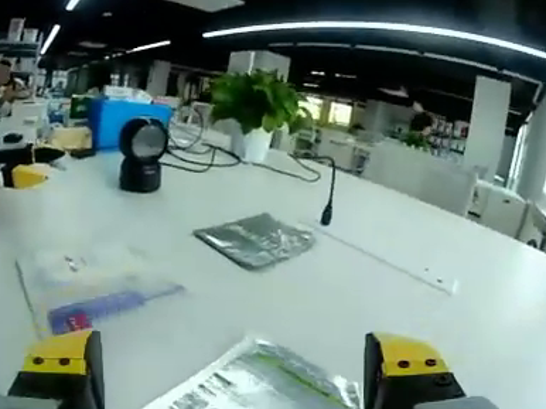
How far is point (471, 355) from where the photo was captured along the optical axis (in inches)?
9.19

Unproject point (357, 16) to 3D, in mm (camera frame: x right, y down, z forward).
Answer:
(1233, -2586, 3471)

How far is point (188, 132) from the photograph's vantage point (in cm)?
133.8

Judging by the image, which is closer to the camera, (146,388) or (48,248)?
(146,388)

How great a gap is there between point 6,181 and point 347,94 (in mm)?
5666

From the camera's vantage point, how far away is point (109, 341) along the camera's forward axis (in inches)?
7.15

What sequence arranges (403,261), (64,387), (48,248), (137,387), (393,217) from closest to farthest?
(64,387) < (137,387) < (48,248) < (403,261) < (393,217)

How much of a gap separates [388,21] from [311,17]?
1.20 metres

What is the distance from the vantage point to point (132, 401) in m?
0.14

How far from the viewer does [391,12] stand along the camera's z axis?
3087 millimetres

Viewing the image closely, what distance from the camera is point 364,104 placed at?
5128 millimetres

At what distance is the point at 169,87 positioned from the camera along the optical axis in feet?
17.35

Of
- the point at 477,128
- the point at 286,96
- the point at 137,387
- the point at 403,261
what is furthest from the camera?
the point at 477,128

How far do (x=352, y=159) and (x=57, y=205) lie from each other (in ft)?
13.49

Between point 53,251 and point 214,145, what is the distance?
935 millimetres

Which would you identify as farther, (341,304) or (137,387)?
(341,304)

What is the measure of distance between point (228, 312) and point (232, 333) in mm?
28

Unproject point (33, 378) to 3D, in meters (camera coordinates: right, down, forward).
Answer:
(-0.069, 0.053, 0.056)

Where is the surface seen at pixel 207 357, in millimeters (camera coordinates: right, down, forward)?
(-47, 114, 199)

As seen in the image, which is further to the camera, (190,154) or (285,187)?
(190,154)

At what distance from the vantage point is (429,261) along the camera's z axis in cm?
45.8

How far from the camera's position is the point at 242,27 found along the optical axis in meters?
4.46

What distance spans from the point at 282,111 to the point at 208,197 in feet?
1.53
